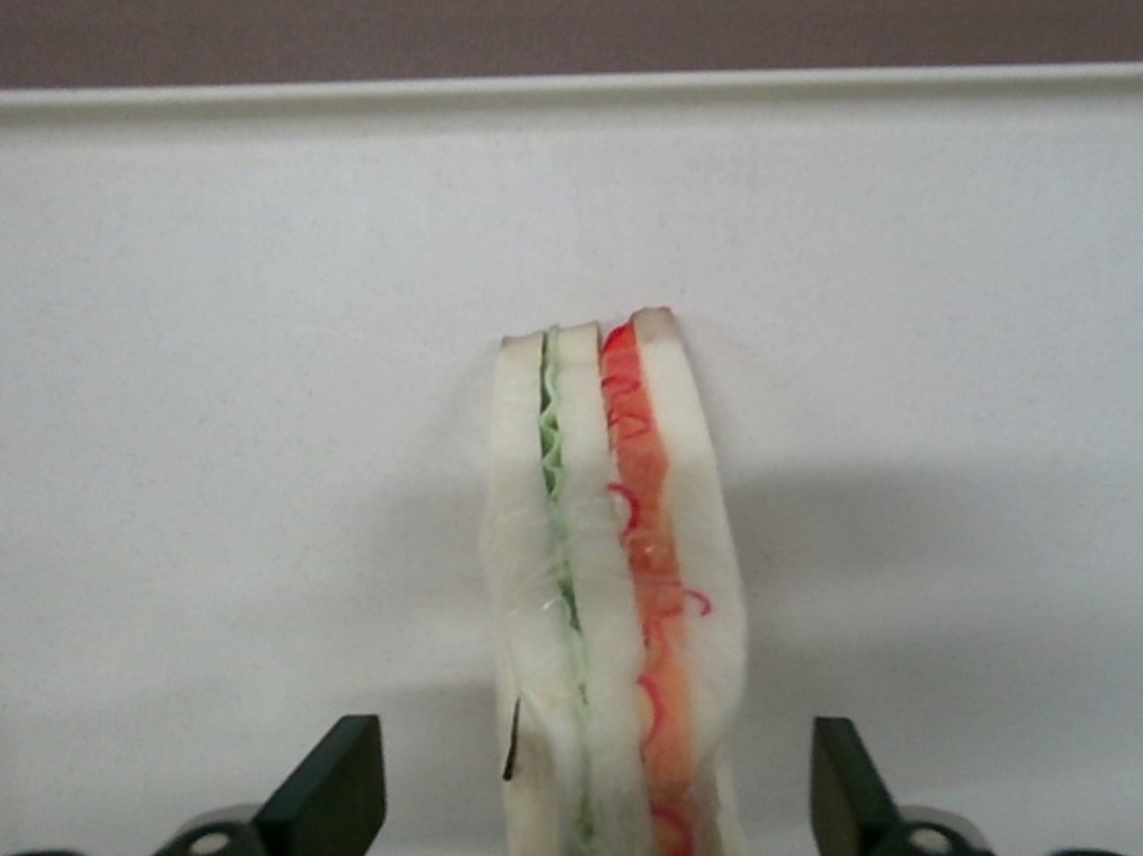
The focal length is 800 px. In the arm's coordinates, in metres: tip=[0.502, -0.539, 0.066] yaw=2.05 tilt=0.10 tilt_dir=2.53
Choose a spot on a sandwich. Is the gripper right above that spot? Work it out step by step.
Sandwich: pixel (614, 655)
Spot straight below the gripper: (603, 735)
Gap right in the picture ≈ 0.002 m
Gap up in the picture ≈ 0.019 m
Picture right, in the arm's axes = (cos(yaw), sin(yaw)) = (cos(2.05), sin(2.05)) = (-0.461, 0.887)
Picture up, in the arm's axes = (-sin(yaw), cos(yaw)) = (-0.887, -0.461)
Move = gap right × picture right + gap up × picture up = 0.002 × (-0.461, 0.887) + 0.019 × (-0.887, -0.461) = (-0.018, -0.007) m
New position = tip + move = (0.502, -0.539) + (-0.018, -0.007) = (0.484, -0.546) m
Length of the move = √((-0.018)² + (-0.007)²) = 0.019 m
Lined up (within 0.02 m)? 0.019 < 0.02, so yes
